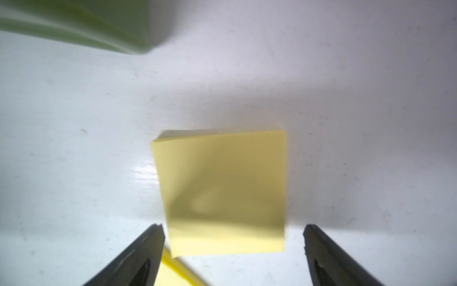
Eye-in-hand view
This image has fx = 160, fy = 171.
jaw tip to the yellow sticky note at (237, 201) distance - 1.8 cm.
